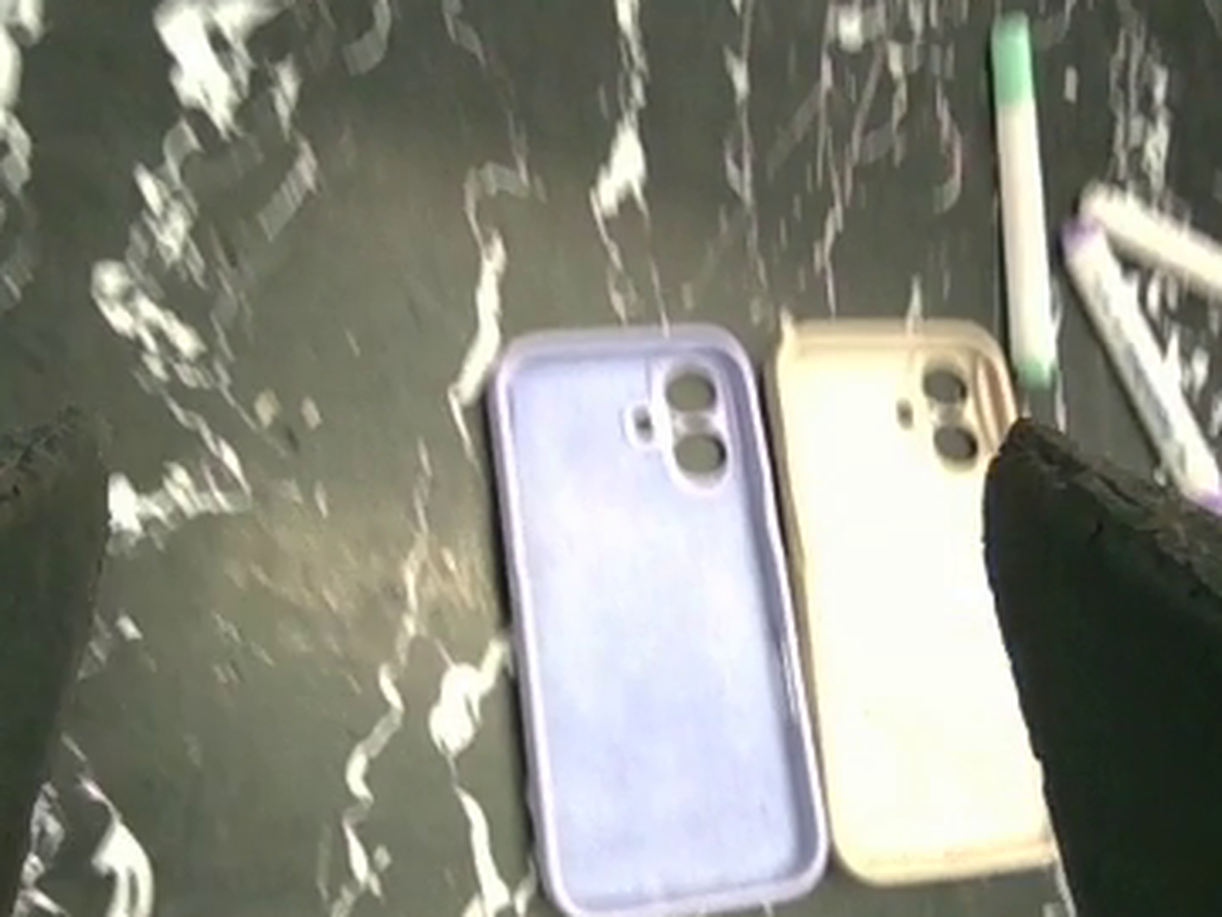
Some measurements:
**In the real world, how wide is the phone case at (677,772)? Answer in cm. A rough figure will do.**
8

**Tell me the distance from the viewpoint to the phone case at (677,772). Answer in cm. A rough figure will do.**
39

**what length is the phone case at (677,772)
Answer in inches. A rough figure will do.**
6

